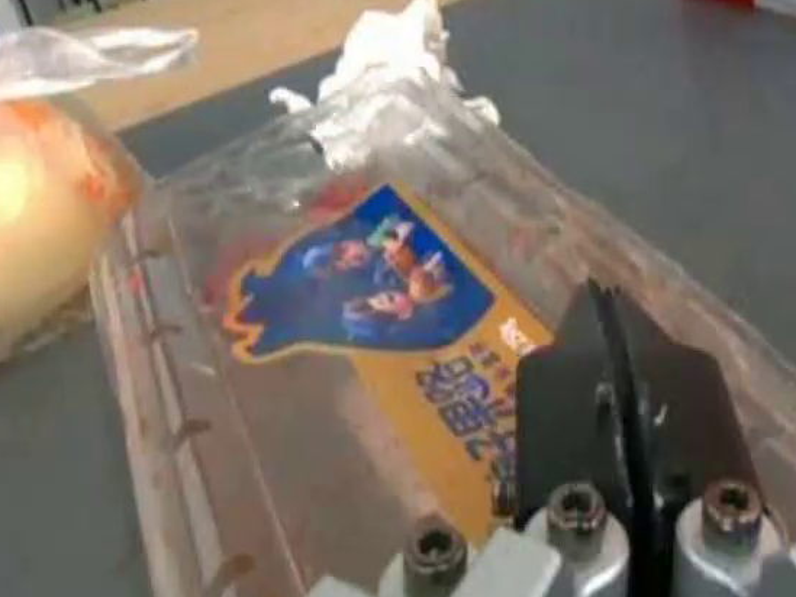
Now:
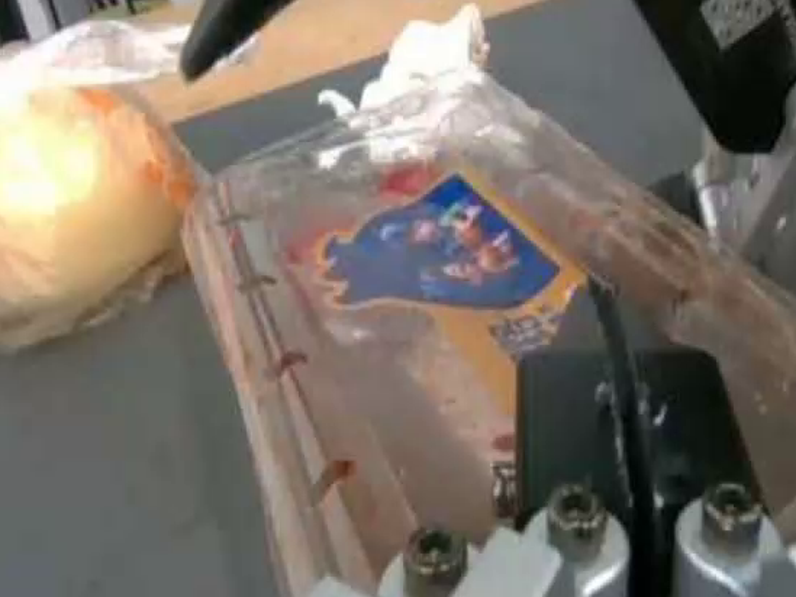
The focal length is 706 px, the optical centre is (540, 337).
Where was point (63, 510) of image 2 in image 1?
out of view
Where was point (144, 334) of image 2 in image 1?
[85, 357]
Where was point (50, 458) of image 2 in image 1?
out of view
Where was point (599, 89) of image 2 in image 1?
[566, 71]
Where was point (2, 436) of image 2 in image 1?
out of view
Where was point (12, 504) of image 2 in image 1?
out of view
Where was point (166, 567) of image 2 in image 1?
out of view
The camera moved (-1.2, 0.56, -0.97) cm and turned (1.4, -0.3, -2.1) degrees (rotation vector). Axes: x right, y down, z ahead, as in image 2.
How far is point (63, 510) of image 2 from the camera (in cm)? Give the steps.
Same point in image 1: out of view, so can't triangulate
Estimated depth ≈ 17.5 cm
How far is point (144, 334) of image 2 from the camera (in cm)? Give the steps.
Same point in image 1: (85, 357)
Lens distortion: small
Corrected for the turn = (85, 357) rotated by (-1.4, 0.3, 2.1) degrees = (89, 358)
Shift in x = 89 − 144 = -55 px
Pixels from centre = 89 − 540 = -451 px
Depth = (focal length × move right − pixels from centre × move ahead) / shift = (706 × (-1.2) − (-451) × (-0.97)) / (-55) = (-847.2 − 437.47) / (-55) = -1284.67 / (-55) = 23.4 cm
